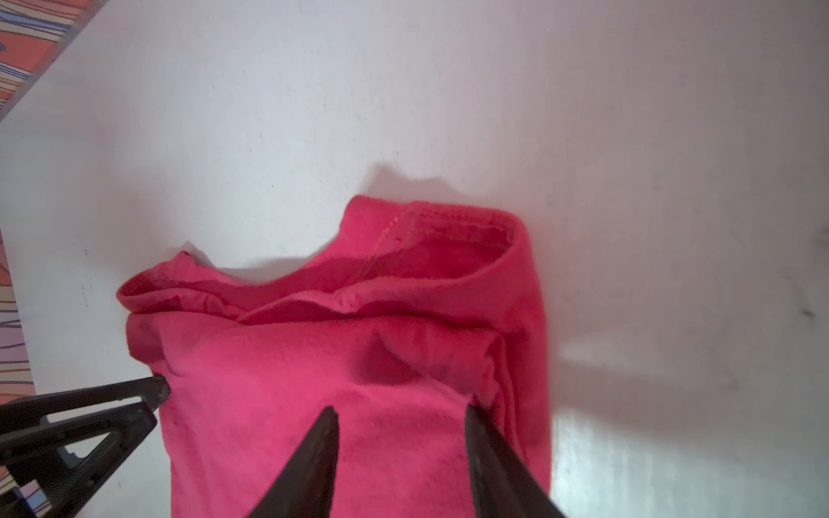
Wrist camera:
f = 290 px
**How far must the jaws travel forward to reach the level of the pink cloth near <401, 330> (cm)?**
2.3 centimetres

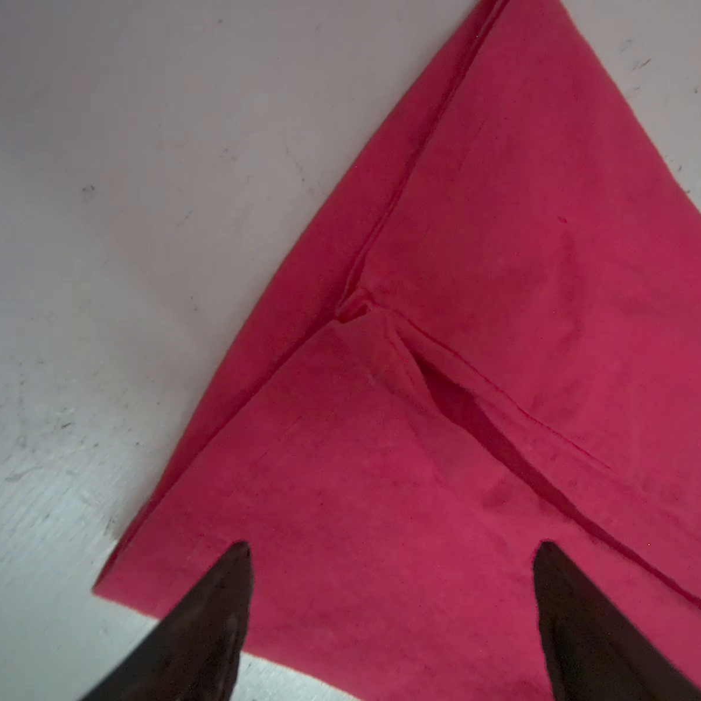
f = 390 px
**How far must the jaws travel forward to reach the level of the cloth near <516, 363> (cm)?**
7.4 centimetres

